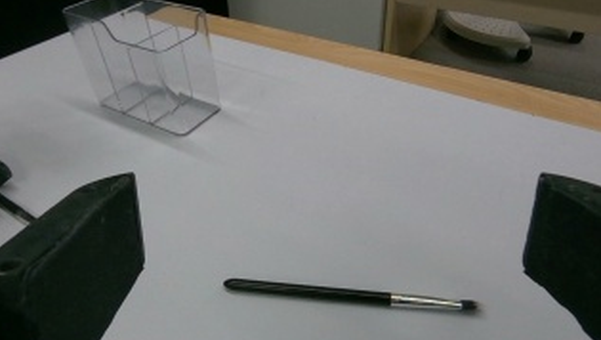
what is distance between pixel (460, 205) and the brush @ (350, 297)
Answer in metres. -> Approximately 0.118 m.
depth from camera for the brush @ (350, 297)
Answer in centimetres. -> Close to 25.1 cm.
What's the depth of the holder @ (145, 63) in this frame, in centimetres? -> Roughly 34.4 cm from the viewpoint.
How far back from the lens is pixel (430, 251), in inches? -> I'd estimate 10.9 in.
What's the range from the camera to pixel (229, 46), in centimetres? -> Roughly 52.9 cm.
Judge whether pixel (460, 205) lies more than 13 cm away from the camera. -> yes
